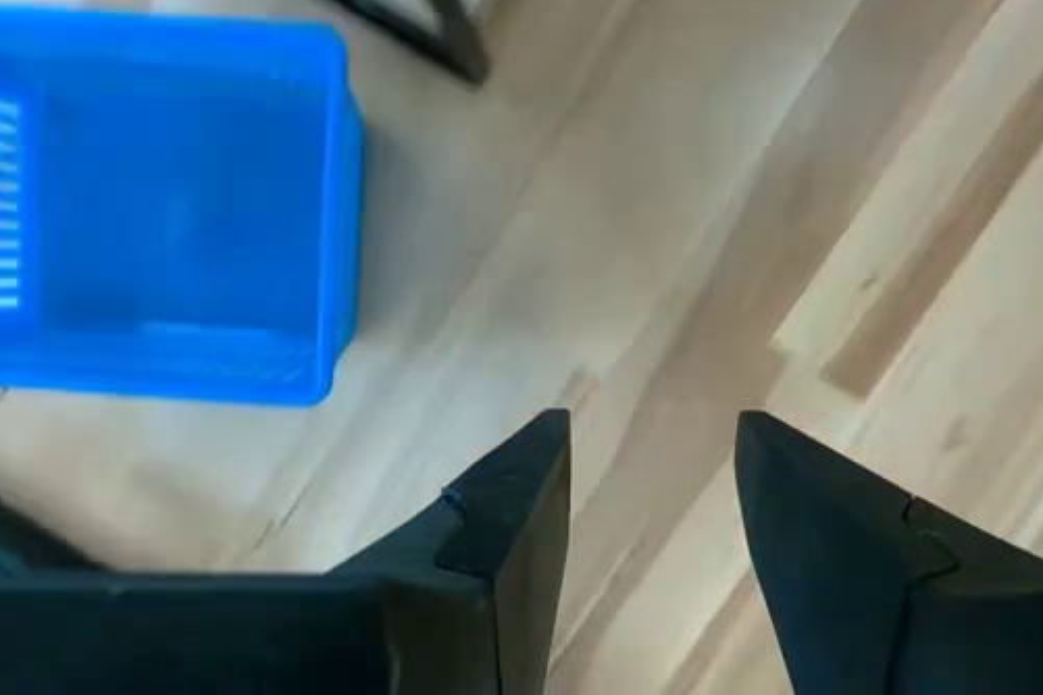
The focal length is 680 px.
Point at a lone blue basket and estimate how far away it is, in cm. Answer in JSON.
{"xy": [142, 209], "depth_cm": 25.7}
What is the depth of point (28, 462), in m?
0.27
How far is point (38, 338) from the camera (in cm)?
25.2
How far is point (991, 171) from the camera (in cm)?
26.0
